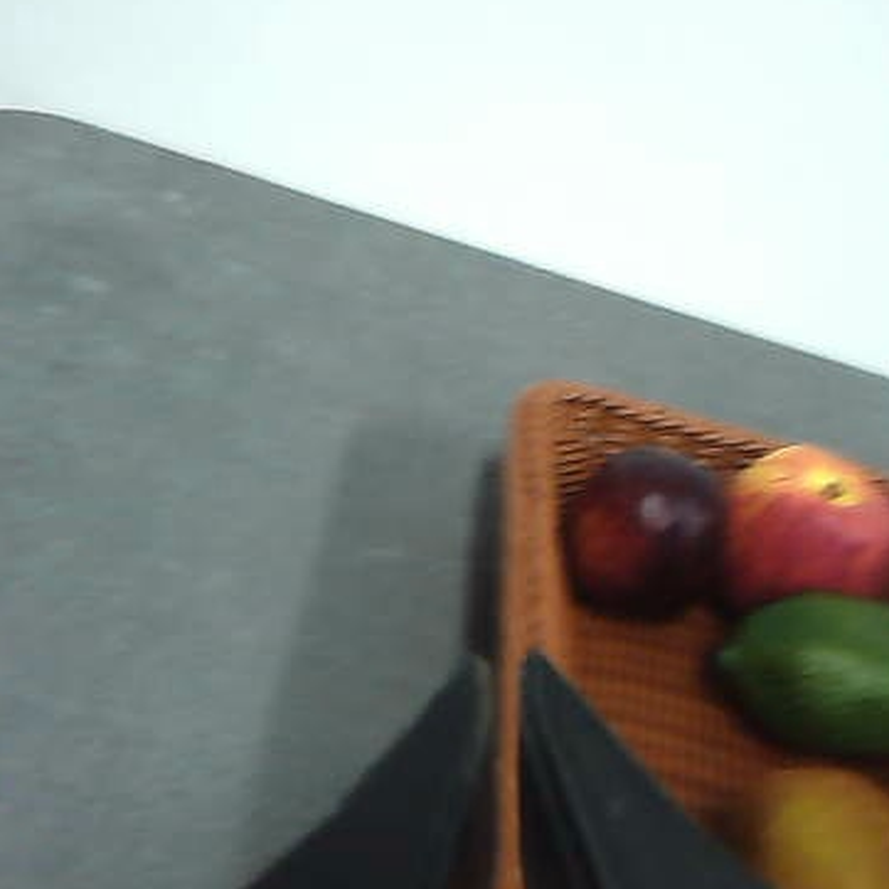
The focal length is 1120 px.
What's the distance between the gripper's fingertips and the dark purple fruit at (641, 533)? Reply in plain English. The gap from the gripper tips to the dark purple fruit at (641, 533) is around 287mm.
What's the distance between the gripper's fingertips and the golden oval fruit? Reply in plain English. The gap from the gripper tips to the golden oval fruit is around 214mm.
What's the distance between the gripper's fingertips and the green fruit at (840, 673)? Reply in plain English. The gap from the gripper tips to the green fruit at (840, 673) is around 281mm.
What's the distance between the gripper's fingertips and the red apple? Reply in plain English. The gap from the gripper tips to the red apple is around 314mm.
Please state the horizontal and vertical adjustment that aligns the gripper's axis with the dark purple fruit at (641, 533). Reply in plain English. To line the gripper up with the dark purple fruit at (641, 533) in its own frame, it should move 48mm to the right and 110mm down.
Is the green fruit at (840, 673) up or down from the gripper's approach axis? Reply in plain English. In the end effector's frame, the vertical direction toward the green fruit at (840, 673) is down.
